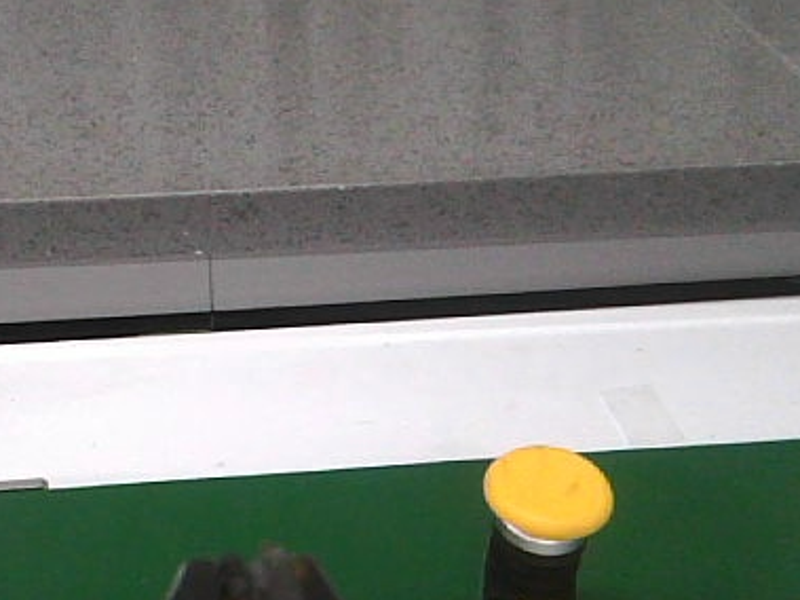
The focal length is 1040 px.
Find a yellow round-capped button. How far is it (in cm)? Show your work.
Location: (543, 489)
Edges: (484, 493), (613, 493)
Span in pixels = 613 - 484 = 129 px
Physical span: about 3.9 cm
Depth = focal length * physical span / span in pixels = 1040 * 3.9 / 129 = 31.4 cm
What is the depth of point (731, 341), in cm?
60.7
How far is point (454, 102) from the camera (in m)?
0.643
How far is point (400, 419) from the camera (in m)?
0.562
